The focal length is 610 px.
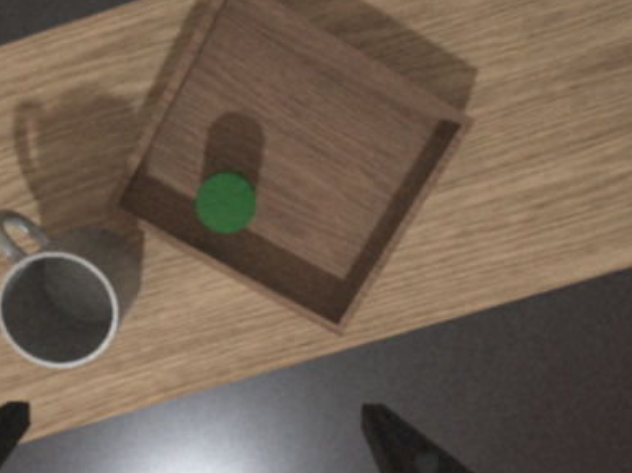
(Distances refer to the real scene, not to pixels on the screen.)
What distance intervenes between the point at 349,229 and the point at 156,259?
143mm

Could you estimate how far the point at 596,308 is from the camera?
1.579 ft

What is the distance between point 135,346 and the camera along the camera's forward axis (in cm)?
45.1

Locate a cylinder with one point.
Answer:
[225, 200]

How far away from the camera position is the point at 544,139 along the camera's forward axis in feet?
1.479

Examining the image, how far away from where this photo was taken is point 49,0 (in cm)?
39.7

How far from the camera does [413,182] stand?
0.444 m

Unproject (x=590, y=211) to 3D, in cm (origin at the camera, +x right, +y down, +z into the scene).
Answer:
(19.7, -1.8, 46.5)

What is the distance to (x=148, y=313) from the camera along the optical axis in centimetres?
44.7

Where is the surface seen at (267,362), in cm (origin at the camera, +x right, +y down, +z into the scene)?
(-3.8, 9.6, 46.4)

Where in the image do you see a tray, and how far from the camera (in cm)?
[300,154], 43.2 cm

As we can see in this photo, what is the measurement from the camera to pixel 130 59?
0.410 meters

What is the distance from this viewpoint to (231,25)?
41.0 centimetres

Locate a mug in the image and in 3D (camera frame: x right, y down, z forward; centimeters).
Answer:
[63, 292], at (-18.6, 4.1, 43.3)
